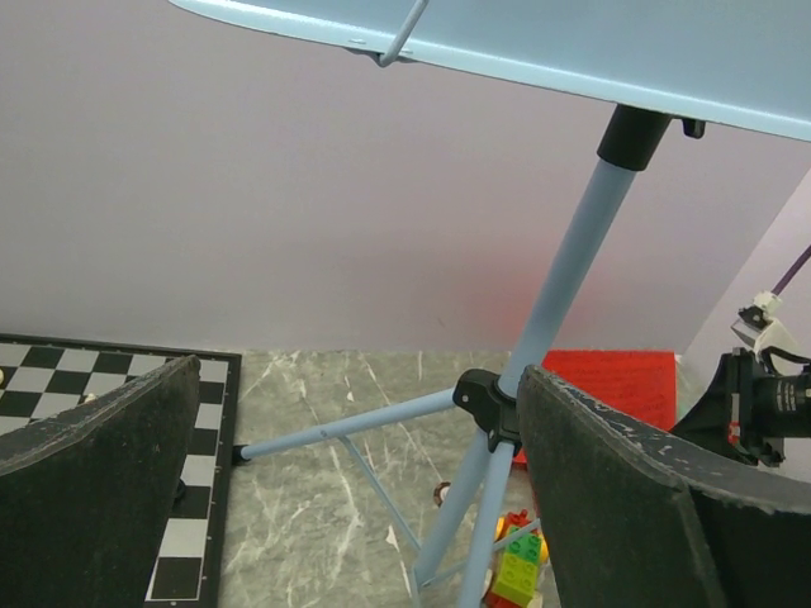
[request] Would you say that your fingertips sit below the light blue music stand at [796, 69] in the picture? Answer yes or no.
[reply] Yes.
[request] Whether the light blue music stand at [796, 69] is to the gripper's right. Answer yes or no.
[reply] yes
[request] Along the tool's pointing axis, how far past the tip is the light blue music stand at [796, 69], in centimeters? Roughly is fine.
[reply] 12 cm.
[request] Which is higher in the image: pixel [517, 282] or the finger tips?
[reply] Pixel [517, 282].
